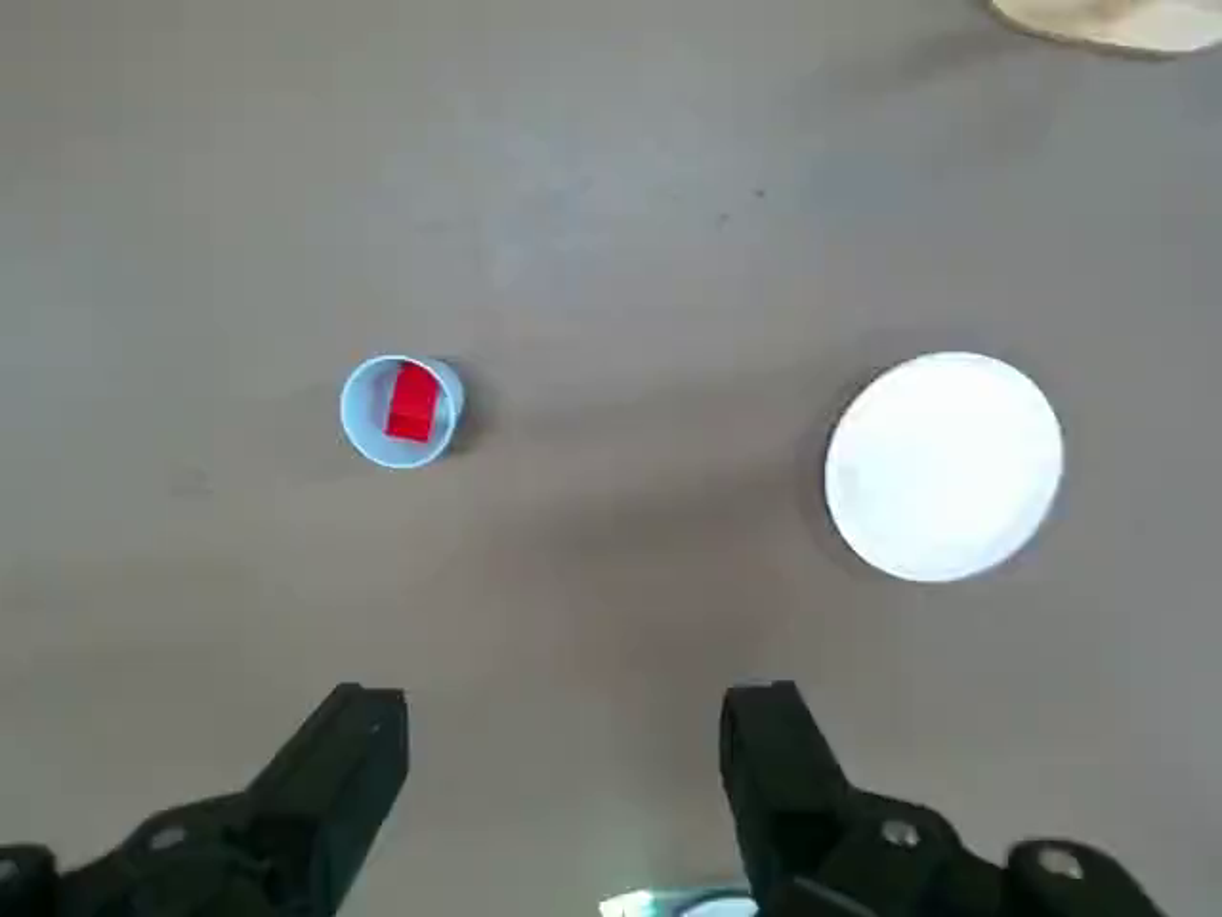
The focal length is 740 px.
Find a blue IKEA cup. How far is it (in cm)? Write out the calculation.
Pixel: (363, 411)
Opposite edges: (401, 356), (401, 469)
Apparent span = 469 − 356 = 113 px
True span ≈ 8.1 cm
Depth = focal length × true span / apparent span = 740 × 8.1 / 113 = 53.0 cm
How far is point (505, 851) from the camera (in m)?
0.684
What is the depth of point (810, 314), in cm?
56.1
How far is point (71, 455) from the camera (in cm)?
59.1
